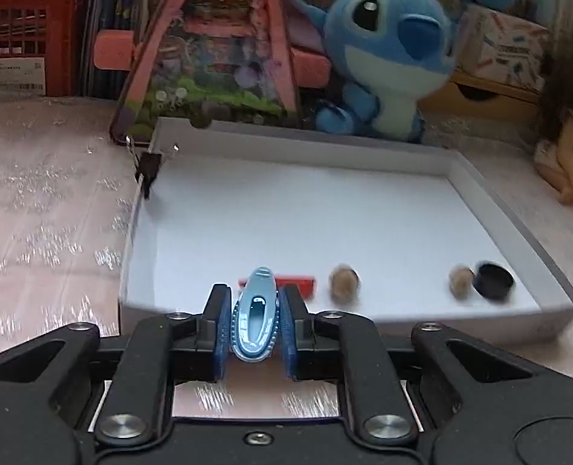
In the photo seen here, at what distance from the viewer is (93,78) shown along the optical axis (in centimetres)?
43.7

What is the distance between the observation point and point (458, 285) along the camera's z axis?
0.998 feet

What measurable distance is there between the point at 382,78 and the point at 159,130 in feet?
0.704

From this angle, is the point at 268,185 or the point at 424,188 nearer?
the point at 268,185

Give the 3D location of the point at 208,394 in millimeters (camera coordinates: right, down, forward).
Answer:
(-37, 80, 209)

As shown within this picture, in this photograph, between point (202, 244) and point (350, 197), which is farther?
point (350, 197)

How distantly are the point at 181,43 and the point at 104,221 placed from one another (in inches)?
7.05

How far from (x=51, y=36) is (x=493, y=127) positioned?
1.851ft

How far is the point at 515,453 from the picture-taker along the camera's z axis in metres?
0.053

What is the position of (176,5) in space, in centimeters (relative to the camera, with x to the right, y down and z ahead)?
(-8.9, -18.5, 32.9)

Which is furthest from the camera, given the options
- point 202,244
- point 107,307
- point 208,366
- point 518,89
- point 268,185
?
point 518,89

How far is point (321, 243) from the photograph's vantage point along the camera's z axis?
326 mm

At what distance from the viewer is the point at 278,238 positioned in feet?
1.053

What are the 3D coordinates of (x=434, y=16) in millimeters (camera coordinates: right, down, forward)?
(146, -204, 382)

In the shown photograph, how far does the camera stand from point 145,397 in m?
0.069

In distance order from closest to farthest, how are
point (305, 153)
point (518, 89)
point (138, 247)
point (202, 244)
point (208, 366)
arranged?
1. point (208, 366)
2. point (138, 247)
3. point (202, 244)
4. point (305, 153)
5. point (518, 89)

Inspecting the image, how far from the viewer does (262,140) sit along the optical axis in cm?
39.9

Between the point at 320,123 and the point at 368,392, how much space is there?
0.364 m

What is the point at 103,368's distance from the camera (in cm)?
8.8

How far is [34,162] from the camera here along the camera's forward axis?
1.078 feet

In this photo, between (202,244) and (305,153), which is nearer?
(202,244)

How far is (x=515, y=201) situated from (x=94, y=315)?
43.0 cm

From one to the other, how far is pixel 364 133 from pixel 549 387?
38.4 cm
